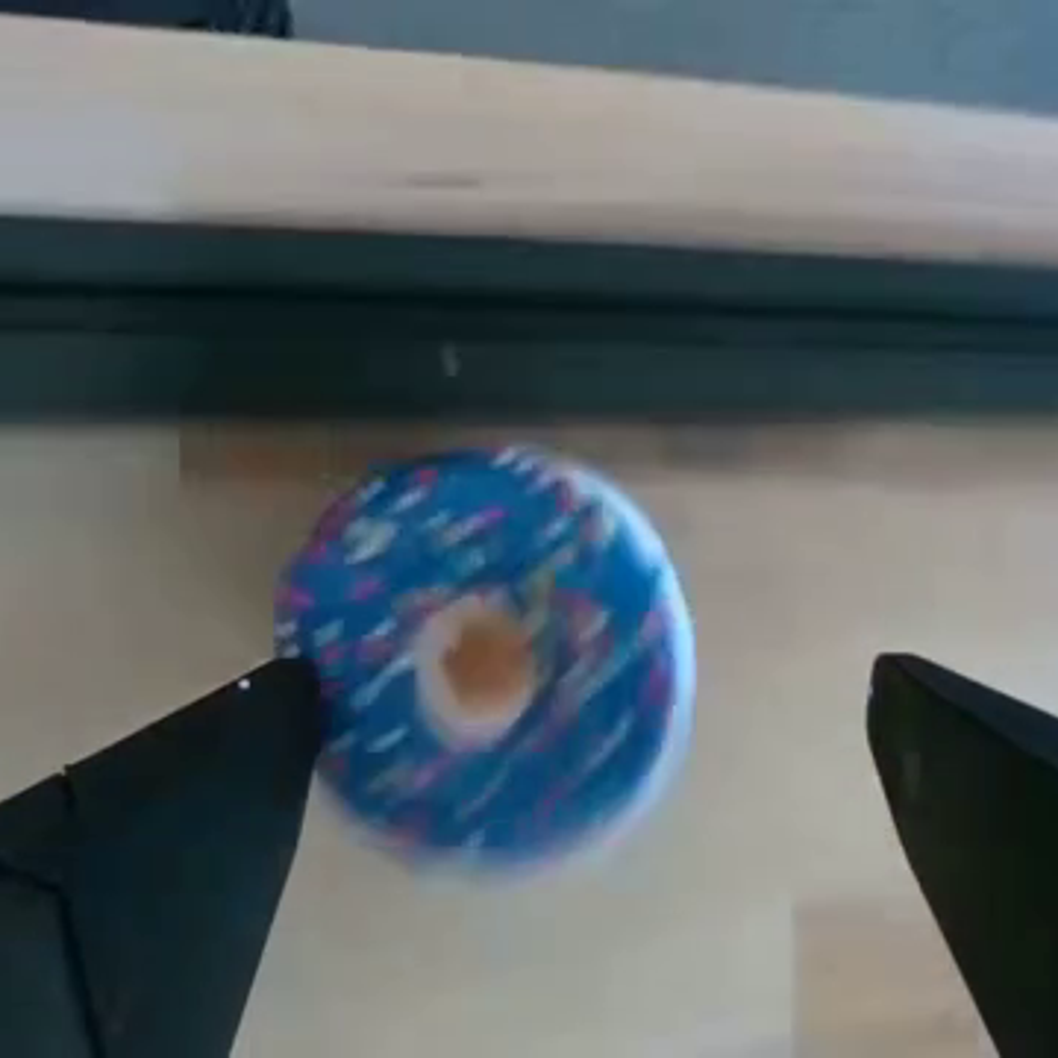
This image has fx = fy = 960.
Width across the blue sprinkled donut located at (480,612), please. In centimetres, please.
Approx. 4.2 centimetres.
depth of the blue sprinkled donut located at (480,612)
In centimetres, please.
Approx. 10.6 centimetres.
